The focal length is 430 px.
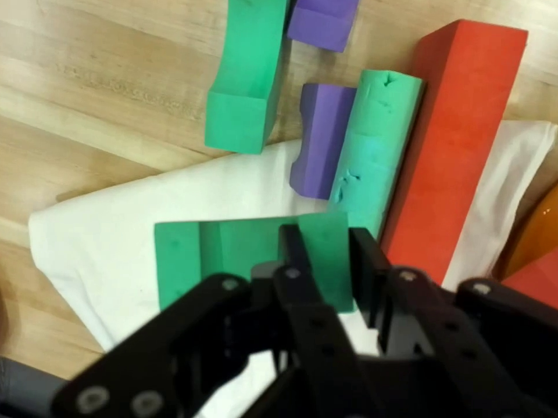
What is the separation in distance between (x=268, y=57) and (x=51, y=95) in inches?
7.64

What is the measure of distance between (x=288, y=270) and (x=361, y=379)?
53 mm

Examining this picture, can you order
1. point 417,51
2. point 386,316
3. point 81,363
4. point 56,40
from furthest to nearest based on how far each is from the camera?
1. point 81,363
2. point 56,40
3. point 417,51
4. point 386,316

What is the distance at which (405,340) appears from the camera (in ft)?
0.36

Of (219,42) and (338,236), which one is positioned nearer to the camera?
(338,236)

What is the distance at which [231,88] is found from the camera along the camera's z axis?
25.5cm

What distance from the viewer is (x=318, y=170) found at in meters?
0.28

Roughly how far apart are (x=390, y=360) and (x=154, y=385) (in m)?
0.05

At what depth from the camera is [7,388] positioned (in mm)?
2024

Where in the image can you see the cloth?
(110, 250)

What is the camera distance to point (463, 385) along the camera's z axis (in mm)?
79

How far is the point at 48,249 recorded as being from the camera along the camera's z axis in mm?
363

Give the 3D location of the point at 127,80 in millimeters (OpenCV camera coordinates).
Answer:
(-119, -101, 329)

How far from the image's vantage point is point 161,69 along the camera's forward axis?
0.32 meters

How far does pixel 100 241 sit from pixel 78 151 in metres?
0.08

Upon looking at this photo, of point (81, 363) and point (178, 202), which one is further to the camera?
point (81, 363)

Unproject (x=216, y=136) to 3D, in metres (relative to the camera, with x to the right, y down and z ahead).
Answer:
(-0.038, -0.045, 0.258)

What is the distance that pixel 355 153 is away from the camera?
252mm
